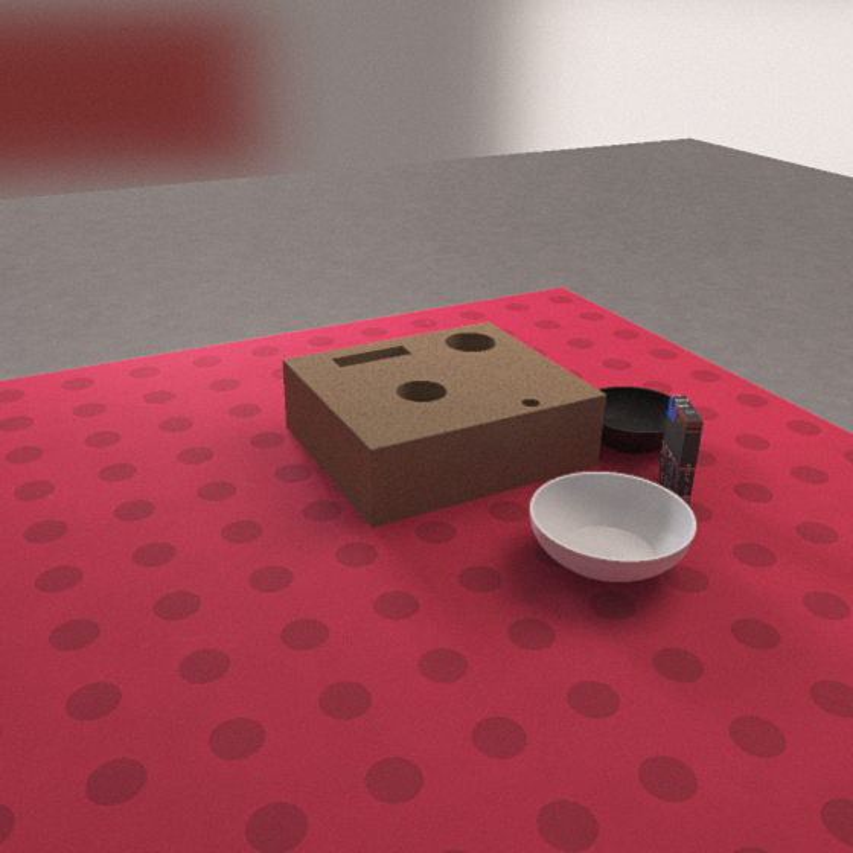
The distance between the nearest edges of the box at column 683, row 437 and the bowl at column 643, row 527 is 39 mm.
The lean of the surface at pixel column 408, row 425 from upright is 90 degrees.
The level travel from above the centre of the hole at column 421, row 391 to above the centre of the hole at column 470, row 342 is 106 mm.
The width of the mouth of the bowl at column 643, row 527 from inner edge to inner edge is 100 mm.
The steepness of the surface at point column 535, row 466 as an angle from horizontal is 90 degrees.
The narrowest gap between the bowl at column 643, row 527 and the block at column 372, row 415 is 50 mm.
